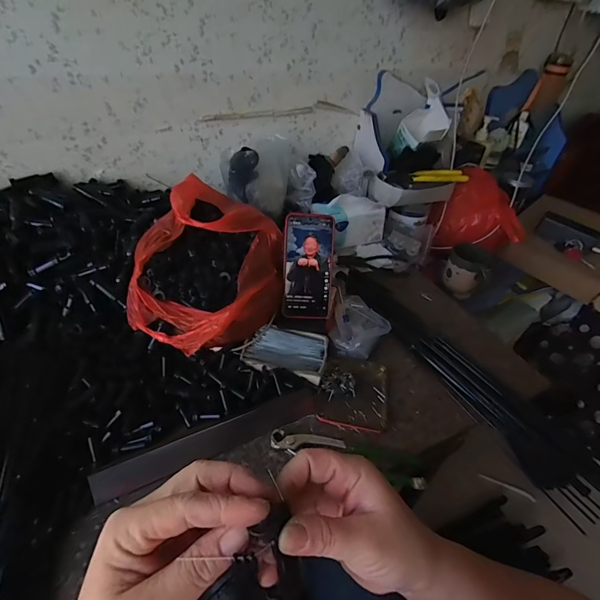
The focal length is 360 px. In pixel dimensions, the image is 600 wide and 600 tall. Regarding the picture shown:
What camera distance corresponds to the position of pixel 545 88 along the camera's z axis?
1.049 metres

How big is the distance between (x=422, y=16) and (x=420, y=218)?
1.437 feet

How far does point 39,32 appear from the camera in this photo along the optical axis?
21.51 inches

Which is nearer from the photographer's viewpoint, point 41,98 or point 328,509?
point 328,509

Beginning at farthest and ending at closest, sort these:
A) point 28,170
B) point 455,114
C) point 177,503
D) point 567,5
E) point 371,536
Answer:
point 567,5, point 455,114, point 28,170, point 371,536, point 177,503

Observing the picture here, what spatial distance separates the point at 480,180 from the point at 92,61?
0.823 meters

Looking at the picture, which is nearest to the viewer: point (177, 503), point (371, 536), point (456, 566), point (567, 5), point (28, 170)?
point (177, 503)

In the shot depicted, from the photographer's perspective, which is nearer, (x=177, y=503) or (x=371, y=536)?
(x=177, y=503)

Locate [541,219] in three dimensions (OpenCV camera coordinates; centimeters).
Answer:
(62.8, -20.9, 93.8)

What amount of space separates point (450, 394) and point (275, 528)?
44.8cm

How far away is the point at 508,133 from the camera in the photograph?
110.3 cm

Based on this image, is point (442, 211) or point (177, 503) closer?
point (177, 503)

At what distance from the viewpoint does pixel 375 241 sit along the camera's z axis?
827 millimetres

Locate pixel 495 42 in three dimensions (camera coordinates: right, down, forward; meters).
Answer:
(0.521, -0.686, 0.963)

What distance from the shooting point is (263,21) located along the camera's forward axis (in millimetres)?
672

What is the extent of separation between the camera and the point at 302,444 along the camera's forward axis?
1.565 ft

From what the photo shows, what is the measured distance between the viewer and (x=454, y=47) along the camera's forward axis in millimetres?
902

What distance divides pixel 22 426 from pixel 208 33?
0.681m

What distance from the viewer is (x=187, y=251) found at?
1.839 feet

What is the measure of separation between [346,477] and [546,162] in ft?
4.498

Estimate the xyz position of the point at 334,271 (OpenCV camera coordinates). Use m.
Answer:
(0.075, -0.061, 0.782)

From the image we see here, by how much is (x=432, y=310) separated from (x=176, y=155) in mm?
612

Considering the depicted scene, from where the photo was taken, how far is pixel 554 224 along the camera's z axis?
925mm
